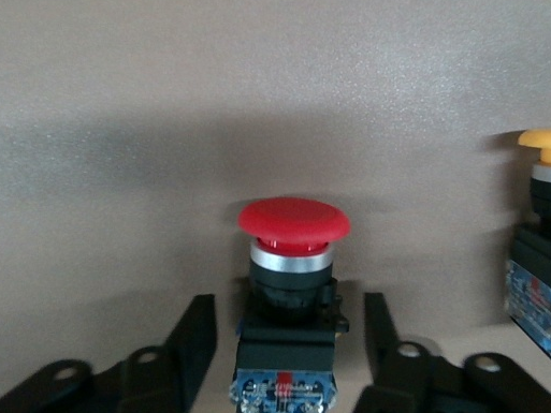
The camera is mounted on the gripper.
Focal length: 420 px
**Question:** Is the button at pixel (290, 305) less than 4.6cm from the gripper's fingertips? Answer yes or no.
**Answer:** yes

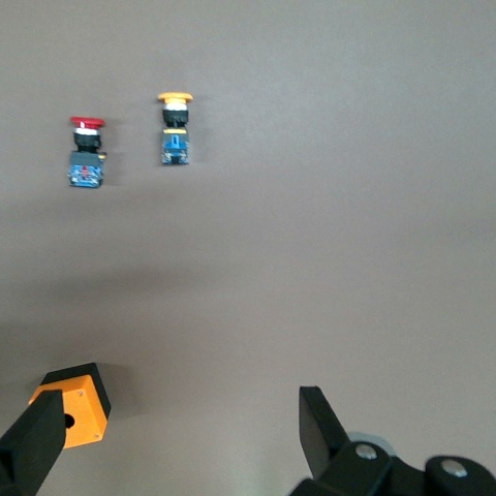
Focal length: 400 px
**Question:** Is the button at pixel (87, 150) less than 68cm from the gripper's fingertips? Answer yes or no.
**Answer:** yes

